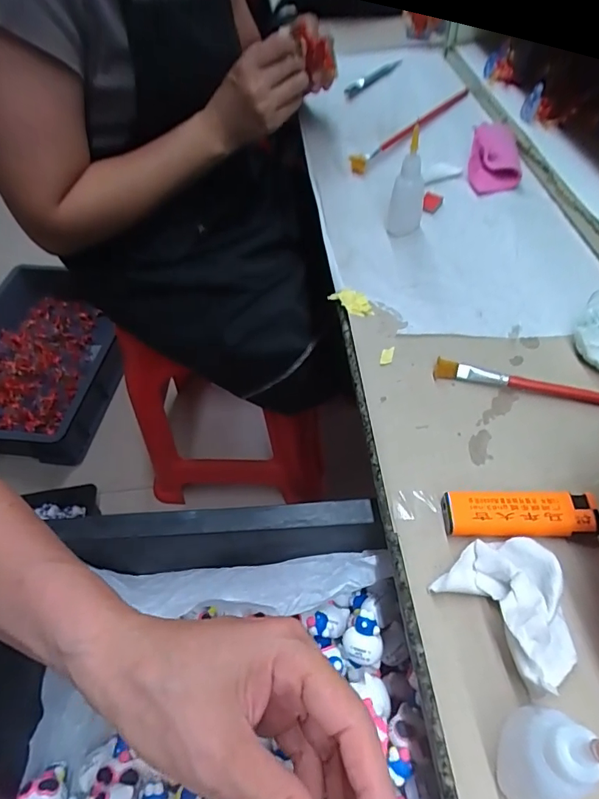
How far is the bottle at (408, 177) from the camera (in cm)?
41.5
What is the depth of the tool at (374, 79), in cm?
69.1
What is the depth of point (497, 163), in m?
0.48
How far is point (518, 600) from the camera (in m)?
0.22
